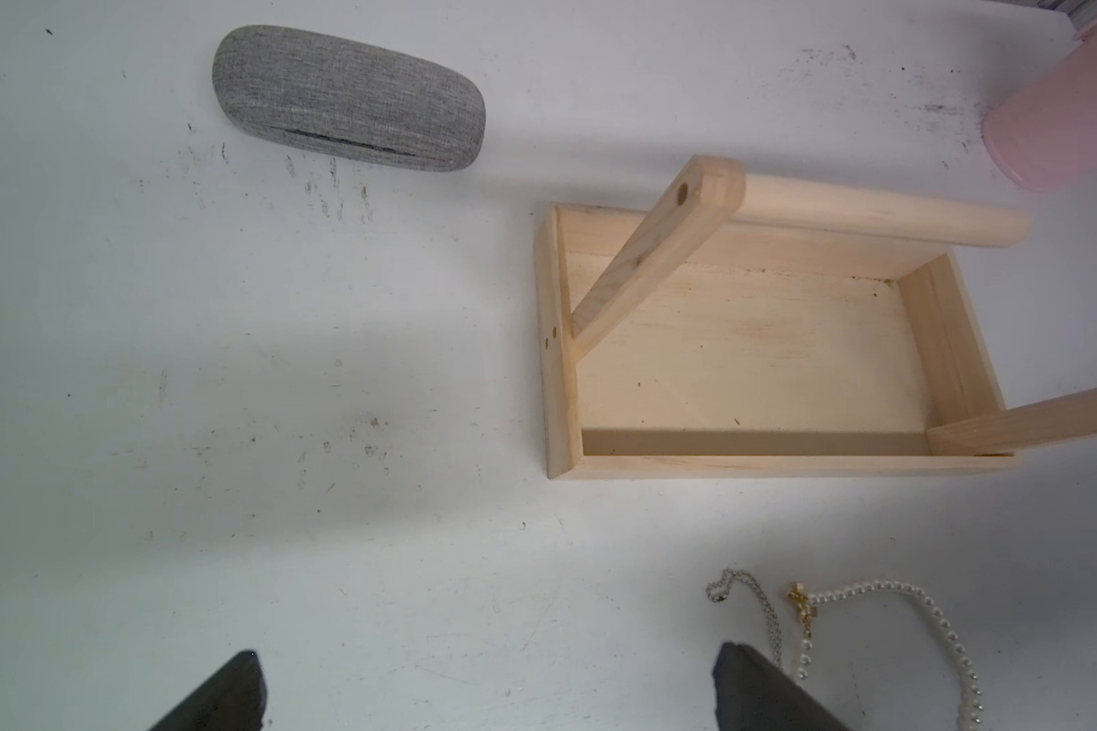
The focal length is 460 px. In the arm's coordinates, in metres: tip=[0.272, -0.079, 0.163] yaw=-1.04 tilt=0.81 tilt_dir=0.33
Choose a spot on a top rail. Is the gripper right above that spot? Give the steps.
Top rail: pixel (873, 213)
Spot straight below the gripper: (437, 612)
Error right in the image ~ 0.139 m
Error up in the image ~ 0.130 m
Image right, in the arm's axes = (cos(yaw), sin(yaw)) = (cos(-1.04), sin(-1.04)) = (0.506, -0.862)
Image up, in the arm's axes = (-sin(yaw), cos(yaw)) = (0.862, 0.506)
Move = error right * image right + error up * image up = 0.139 * (0.506, -0.862) + 0.130 * (0.862, 0.506) = (0.182, -0.054) m
Goal = tip + move = (0.272, -0.079) + (0.182, -0.054) = (0.454, -0.133) m
Length of the move = sqrt(0.182**2 + (-0.054)**2) = 0.190 m
Lined up (within 0.02 m)? 0.190 >= 0.02, so no
